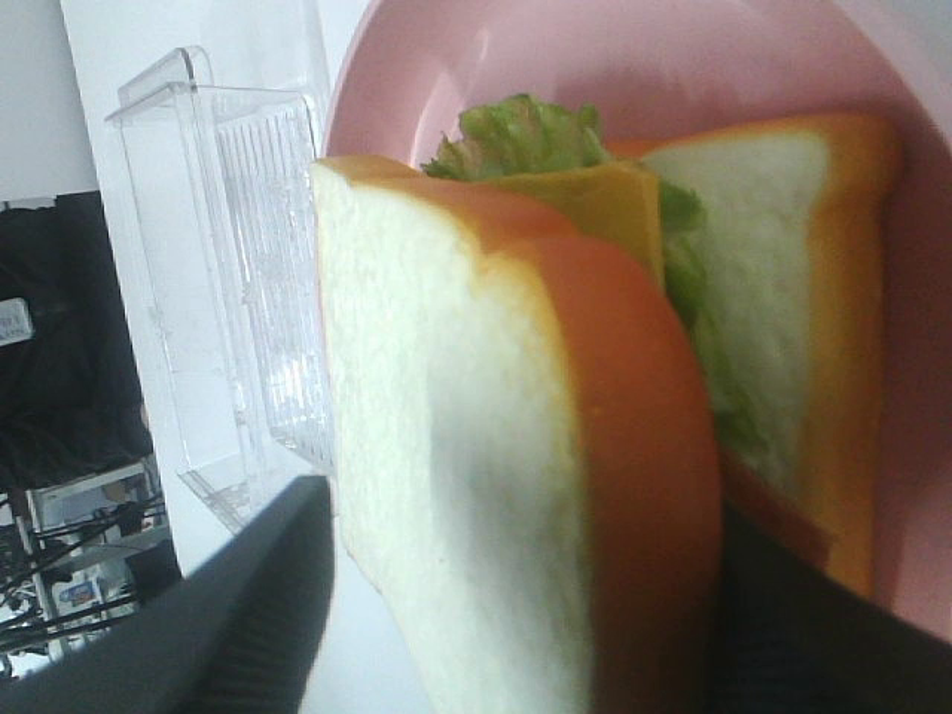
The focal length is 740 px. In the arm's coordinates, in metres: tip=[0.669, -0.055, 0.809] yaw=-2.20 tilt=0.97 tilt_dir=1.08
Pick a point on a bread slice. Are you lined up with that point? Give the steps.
Bread slice: at (527, 454)
Going straight down, the gripper lands at: (477, 523)
Gap right in the picture ≈ 0.019 m
Gap up in the picture ≈ 0.028 m
Picture right, in the arm's axes = (cos(yaw), sin(yaw)) = (cos(-2.20), sin(-2.20)) = (-0.589, -0.808)
Picture up, in the arm's axes = (-sin(yaw), cos(yaw)) = (0.808, -0.589)
Move = gap right × picture right + gap up × picture up = 0.019 × (-0.589, -0.808) + 0.028 × (0.808, -0.589) = (0.011, -0.032) m
New position = tip + move = (0.669, -0.055) + (0.011, -0.032) = (0.680, -0.087) m
Distance to move = √(0.011² + (-0.032)²) = 0.034 m
Lined up (within 0.02 m)? 0.034 ≥ 0.02, so no
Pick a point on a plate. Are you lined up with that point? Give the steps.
Plate: at (673, 67)
Going straight down, the gripper lands at: (477, 523)
Gap right in the picture ≈ -0.025 m (measured in the arm's xy plane; from this camera angle, the point appears right of the landing spot)
Gap up in the picture ≈ 0.062 m
Picture right, in the arm's axes = (cos(yaw), sin(yaw)) = (cos(-2.20), sin(-2.20)) = (-0.589, -0.808)
Picture up, in the arm's axes = (-sin(yaw), cos(yaw)) = (0.808, -0.589)
Move = gap right × picture right + gap up × picture up = -0.025 × (-0.589, -0.808) + 0.062 × (0.808, -0.589) = (0.065, -0.016) m
New position = tip + move = (0.669, -0.055) + (0.065, -0.016) = (0.734, -0.071) m
Distance to move = √(0.065² + (-0.016)²) = 0.067 m
Lined up (within 0.02 m)? 0.067 ≥ 0.02, so no
